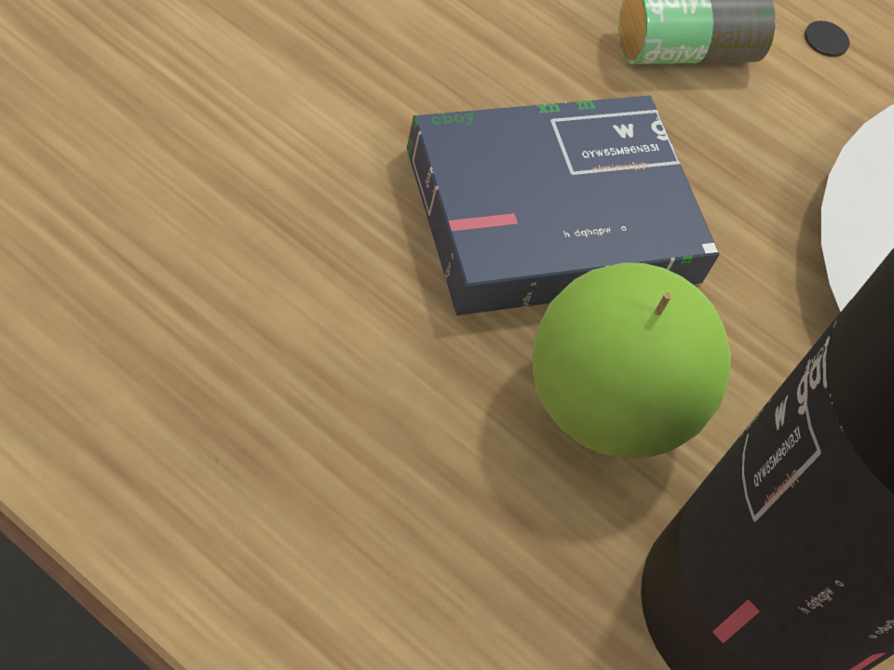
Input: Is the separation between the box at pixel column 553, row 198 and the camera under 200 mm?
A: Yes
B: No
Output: B
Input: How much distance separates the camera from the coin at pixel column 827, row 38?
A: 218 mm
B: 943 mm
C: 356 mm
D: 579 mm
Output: D
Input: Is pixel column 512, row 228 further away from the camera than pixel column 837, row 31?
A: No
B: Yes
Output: A
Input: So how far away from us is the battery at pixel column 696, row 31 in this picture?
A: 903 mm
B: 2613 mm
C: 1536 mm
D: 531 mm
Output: D
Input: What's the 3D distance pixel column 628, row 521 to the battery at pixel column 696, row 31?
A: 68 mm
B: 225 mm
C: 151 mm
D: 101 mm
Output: B
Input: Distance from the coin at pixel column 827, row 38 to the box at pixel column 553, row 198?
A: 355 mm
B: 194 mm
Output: B
